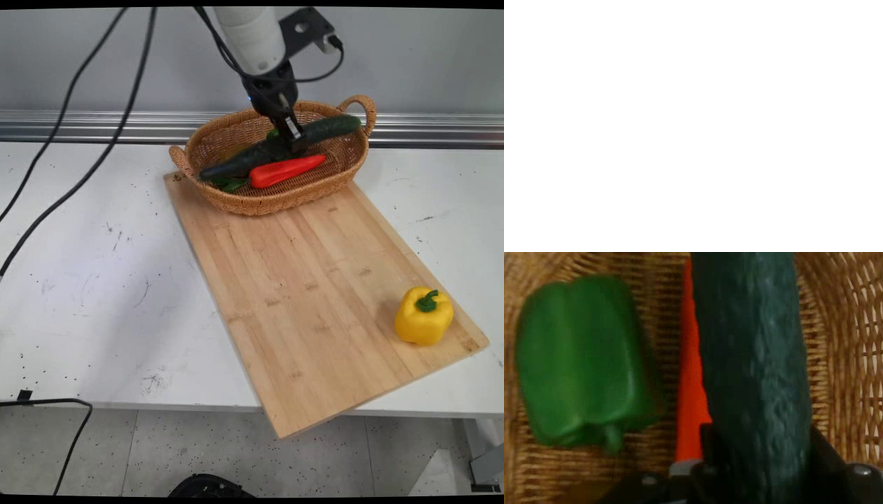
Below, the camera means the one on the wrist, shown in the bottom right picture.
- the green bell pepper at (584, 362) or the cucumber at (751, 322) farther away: The green bell pepper.
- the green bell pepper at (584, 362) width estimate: 70 mm.
